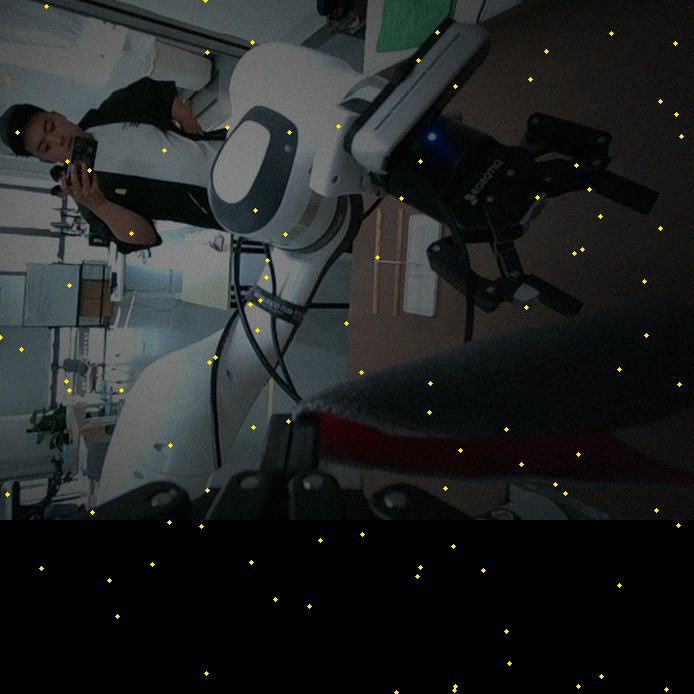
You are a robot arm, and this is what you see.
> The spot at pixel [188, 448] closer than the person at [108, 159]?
Yes.
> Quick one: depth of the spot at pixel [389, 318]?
Around 131.9 centimeters.
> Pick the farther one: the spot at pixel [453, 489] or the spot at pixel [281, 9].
The spot at pixel [281, 9].
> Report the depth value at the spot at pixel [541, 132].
Around 38.8 centimeters.
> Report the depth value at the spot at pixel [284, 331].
Around 49.0 centimeters.
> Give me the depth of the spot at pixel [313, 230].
Around 44.5 centimeters.
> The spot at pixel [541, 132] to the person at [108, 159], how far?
Around 179.9 centimeters.
